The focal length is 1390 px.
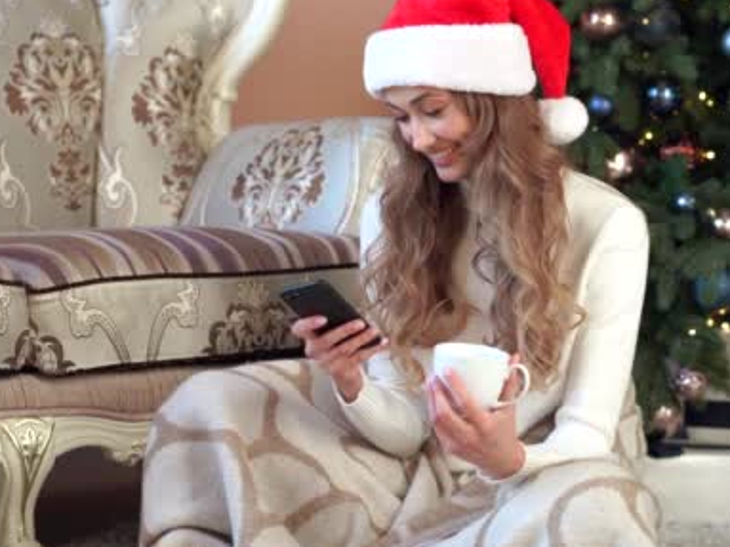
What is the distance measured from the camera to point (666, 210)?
92.4 inches

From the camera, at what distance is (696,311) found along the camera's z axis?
7.63ft

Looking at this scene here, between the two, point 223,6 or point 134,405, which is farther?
point 223,6

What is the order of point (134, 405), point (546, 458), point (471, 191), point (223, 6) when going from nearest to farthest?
point (546, 458)
point (471, 191)
point (134, 405)
point (223, 6)

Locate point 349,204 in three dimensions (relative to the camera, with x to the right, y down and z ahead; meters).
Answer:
(-0.02, -0.10, 2.05)

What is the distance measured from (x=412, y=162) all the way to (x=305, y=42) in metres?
1.69

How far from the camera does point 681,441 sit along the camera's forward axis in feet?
7.81

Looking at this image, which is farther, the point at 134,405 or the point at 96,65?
the point at 96,65

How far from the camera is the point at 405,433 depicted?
4.95ft

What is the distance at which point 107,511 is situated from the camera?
2.34m

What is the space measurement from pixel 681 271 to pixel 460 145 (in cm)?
92

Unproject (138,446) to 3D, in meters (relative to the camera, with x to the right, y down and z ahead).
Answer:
(-0.30, 0.23, 1.84)

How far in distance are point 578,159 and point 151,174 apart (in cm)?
74

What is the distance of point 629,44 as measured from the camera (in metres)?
2.39

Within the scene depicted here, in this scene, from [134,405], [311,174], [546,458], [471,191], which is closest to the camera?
[546,458]

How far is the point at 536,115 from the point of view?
148 centimetres

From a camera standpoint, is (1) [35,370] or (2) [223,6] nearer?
(1) [35,370]

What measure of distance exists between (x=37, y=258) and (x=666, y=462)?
1114 mm

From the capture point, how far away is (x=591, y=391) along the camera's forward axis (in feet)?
4.52

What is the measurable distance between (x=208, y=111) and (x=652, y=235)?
0.85 m

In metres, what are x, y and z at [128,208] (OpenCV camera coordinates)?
(-0.41, -0.11, 2.43)

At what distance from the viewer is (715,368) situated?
2358 mm

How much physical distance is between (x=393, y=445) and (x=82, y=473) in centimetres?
134
